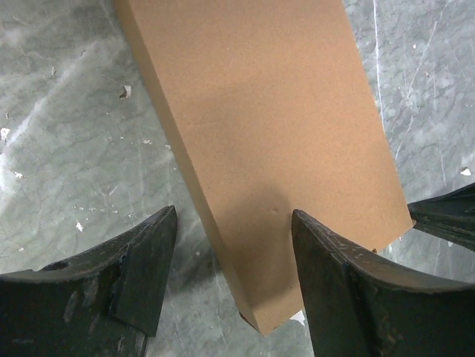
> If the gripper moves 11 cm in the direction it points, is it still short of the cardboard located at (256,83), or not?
nope
